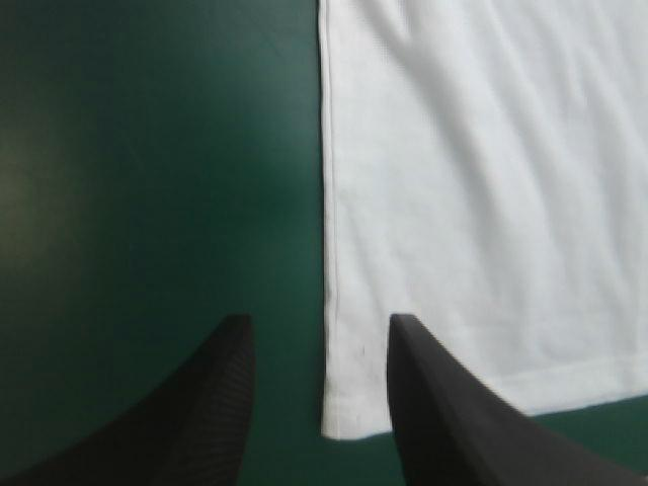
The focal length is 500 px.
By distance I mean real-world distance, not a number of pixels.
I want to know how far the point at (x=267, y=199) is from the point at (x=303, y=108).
4.2 cm

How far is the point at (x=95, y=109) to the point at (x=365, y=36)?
11.1 cm

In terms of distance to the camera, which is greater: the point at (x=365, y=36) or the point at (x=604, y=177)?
The point at (x=604, y=177)

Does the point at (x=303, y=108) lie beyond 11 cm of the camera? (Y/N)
Y

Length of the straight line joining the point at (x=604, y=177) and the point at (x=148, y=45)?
21.6 cm

